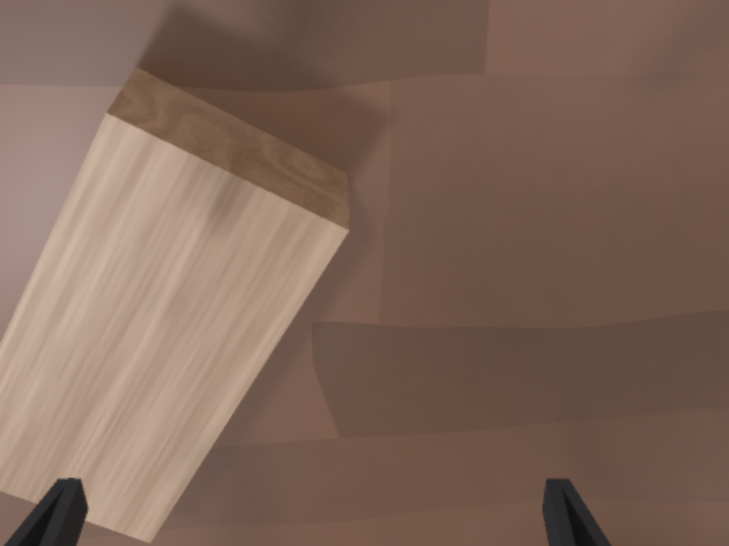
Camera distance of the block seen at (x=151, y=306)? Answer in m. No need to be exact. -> Around 0.17 m
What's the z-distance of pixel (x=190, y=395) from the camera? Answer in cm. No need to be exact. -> Around 18 cm
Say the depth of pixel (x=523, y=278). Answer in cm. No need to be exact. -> Around 20 cm
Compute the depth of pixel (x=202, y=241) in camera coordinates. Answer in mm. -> Around 164 mm
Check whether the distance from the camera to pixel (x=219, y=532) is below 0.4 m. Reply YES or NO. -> YES
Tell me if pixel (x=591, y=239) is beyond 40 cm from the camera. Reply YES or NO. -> NO
